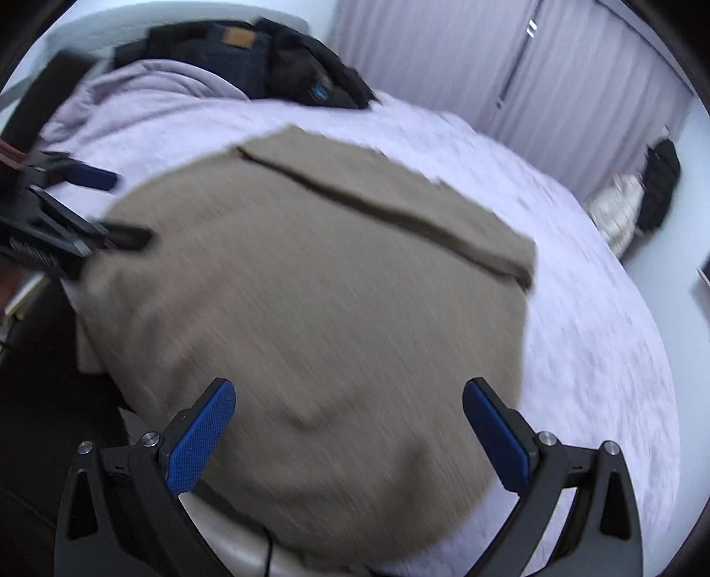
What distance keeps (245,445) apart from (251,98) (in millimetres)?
864

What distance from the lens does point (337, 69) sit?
0.579 metres

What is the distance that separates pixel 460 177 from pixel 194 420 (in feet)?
1.865

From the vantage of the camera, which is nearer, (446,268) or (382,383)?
(382,383)

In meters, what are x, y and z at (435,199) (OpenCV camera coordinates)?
(0.124, -0.147, 0.354)

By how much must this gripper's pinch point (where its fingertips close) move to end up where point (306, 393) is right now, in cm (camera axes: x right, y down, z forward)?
(-2.2, 0.9, 0.1)

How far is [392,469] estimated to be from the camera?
0.113 m

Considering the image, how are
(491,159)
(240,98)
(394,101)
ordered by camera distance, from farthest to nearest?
(394,101), (491,159), (240,98)

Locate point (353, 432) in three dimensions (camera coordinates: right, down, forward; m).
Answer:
(0.003, 0.063, 0.122)

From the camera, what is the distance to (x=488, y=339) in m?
0.184

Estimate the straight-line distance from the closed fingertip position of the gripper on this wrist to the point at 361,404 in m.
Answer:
0.017

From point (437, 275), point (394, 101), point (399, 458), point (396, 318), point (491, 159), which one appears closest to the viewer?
point (399, 458)

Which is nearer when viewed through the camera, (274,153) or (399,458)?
(399,458)

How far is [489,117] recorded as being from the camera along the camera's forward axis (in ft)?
4.404

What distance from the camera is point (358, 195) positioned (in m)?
0.257

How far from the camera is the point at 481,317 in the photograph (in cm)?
19.8

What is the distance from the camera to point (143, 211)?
19.1 centimetres

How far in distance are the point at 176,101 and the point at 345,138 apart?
467 mm

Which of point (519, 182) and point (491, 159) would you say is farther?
point (491, 159)

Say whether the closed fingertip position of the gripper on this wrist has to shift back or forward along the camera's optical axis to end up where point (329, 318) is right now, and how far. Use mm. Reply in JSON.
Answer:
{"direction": "forward", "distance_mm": 35}

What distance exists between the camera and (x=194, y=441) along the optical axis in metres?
0.070

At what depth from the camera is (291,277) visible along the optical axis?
7.10 inches

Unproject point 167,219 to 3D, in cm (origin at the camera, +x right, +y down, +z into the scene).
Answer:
(-15.6, -7.2, 19.1)

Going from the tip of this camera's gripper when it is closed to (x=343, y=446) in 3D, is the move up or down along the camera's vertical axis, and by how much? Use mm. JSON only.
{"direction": "down", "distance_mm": 32}

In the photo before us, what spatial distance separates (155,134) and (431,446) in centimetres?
58.4

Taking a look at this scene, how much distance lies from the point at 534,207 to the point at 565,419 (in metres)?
0.524

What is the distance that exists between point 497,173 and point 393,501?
79.3 cm
